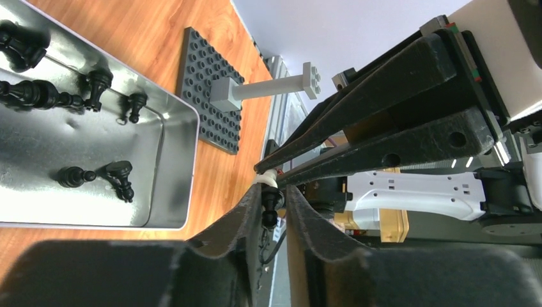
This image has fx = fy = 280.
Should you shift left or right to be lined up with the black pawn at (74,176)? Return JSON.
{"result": "left"}
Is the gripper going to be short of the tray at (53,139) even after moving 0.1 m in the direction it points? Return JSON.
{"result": false}
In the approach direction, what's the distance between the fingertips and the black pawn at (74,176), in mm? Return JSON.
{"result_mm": 33}
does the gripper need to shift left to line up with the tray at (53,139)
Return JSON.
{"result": true}
